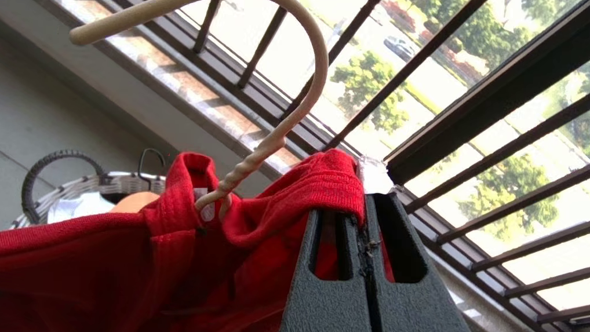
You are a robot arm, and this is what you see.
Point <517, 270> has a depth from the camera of 94.3cm.
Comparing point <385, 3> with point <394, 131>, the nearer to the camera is point <385, 3>.
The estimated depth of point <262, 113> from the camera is 91.3cm.
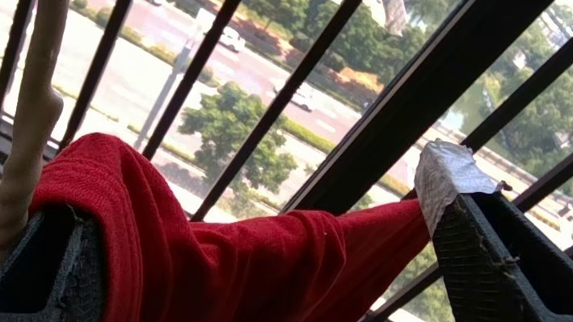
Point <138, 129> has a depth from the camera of 87.0cm.
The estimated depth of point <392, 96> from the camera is 77.2cm.
